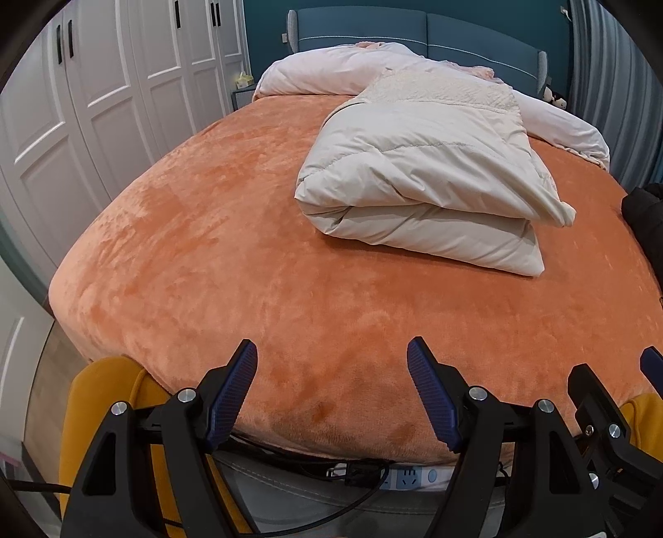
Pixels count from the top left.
Question: What depth does the camera see the orange bed cover near (216, 232) at in centimetres? Number only.
Answer: 27.6

Question: Is the cream padded coat near (427, 174) in excess of 10 cm from the lens? True or false?
Answer: True

Question: How much further from the camera does point (214, 223) appear to be than point (457, 212) in centimetres? Number only.
Answer: 8.5

Question: What's the straight distance from point (457, 212) over to the cream padded coat near (427, 174) in centimetres? Number only.
Answer: 5.3

Question: Which object, point (250, 244) or point (136, 388), has more distance to the camera?
Answer: point (250, 244)

